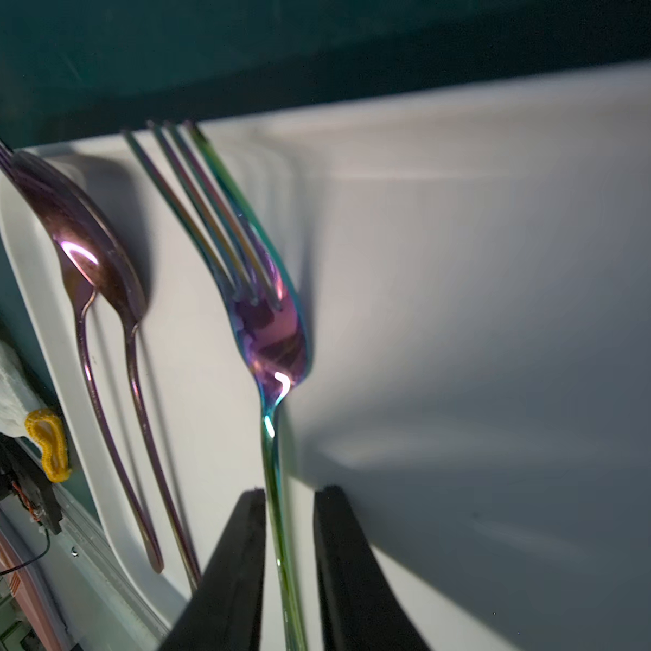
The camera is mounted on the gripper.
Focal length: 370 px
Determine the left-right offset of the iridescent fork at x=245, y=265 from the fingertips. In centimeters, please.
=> left 1.3 cm
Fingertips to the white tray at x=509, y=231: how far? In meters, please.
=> 0.079 m
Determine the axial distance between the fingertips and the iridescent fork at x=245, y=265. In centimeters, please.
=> 1.4 cm
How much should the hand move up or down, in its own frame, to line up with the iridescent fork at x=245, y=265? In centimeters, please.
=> up 6.1 cm
